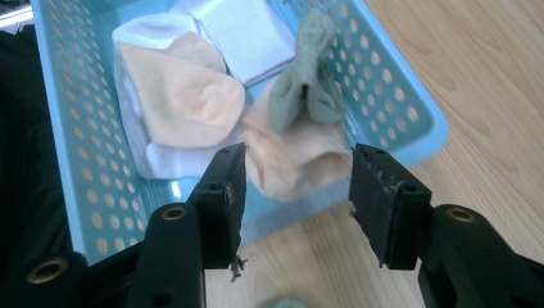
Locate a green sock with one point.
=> (x=308, y=82)
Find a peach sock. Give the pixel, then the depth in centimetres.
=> (x=185, y=96), 24 centimetres
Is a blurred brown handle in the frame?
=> Nope
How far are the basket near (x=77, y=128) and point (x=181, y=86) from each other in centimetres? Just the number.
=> 9
